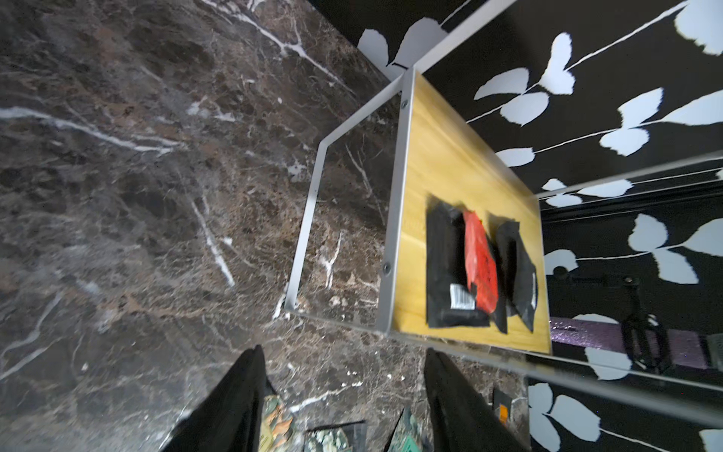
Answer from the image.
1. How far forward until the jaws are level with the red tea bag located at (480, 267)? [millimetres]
Roughly 104 mm.
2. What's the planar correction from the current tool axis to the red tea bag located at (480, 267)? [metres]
0.102 m to the right / 0.037 m down.
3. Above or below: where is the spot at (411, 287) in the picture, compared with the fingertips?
Above.
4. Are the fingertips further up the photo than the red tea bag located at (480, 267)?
No.
